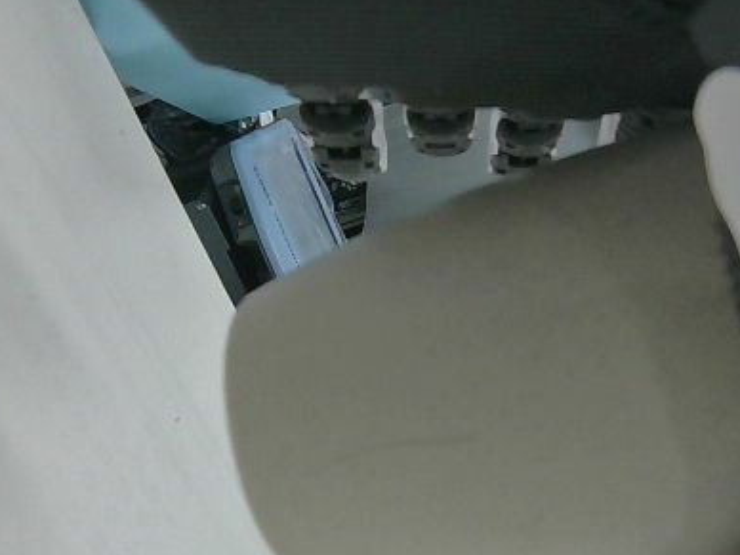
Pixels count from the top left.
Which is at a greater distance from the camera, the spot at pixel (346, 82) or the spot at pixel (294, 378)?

The spot at pixel (294, 378) is farther.

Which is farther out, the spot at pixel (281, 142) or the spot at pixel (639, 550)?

The spot at pixel (281, 142) lies farther out.

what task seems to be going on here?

it's not clear from this view, since big close-up shapes block most of the scene.

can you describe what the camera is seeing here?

a big, smooth beige-grey shape fills much of the lower part of the view, with a pale white surface running down the left side. in the gap behind them there's a light blue flat-looking object, some dark clutter and a patch of teal. a dark ridged shape hangs across the top with some dark and white parts under it.

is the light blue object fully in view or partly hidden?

it's partly hidden, with its lower end tucked behind the big beige-grey shape.

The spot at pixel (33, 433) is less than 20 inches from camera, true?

Yes

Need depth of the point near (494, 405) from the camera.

Close to 4 inches.

